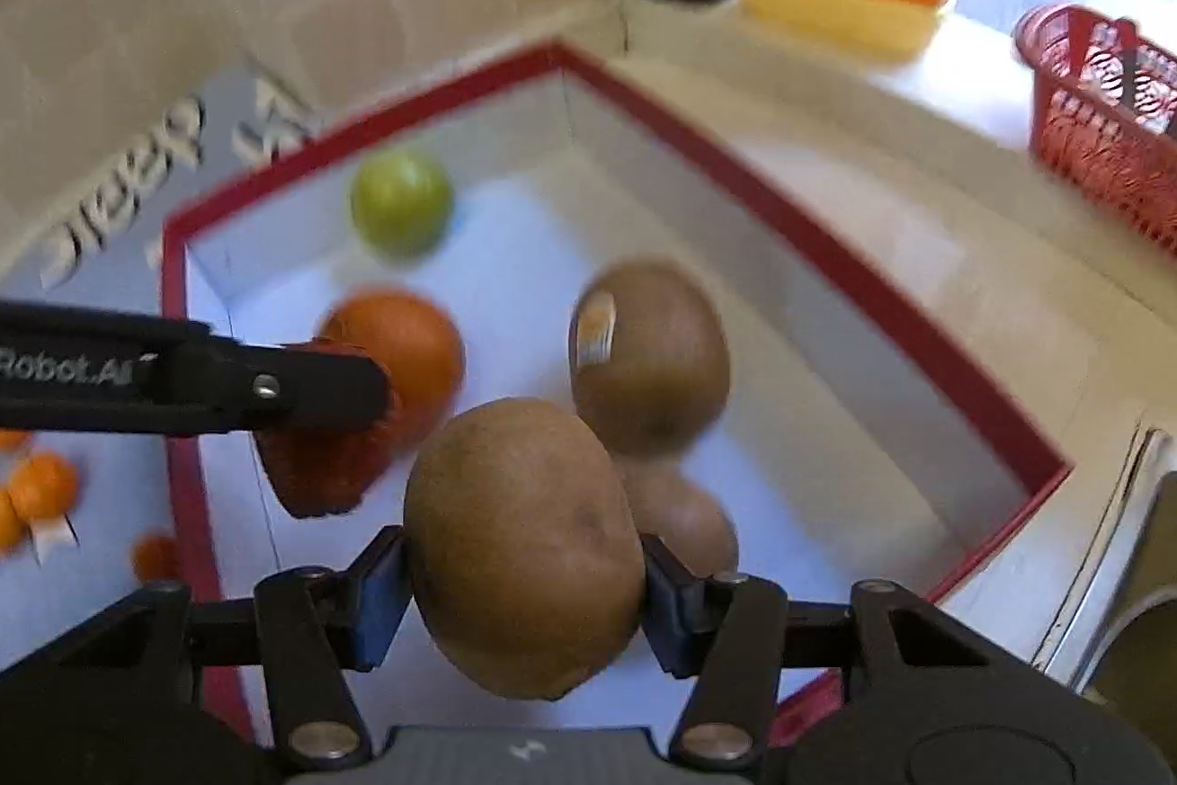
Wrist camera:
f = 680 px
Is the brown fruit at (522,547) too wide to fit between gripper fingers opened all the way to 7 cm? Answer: no
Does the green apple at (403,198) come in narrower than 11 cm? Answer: yes
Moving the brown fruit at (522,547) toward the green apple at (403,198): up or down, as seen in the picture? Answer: up
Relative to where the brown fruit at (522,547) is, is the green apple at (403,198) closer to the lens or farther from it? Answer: farther
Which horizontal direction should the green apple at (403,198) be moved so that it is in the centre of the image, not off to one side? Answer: right
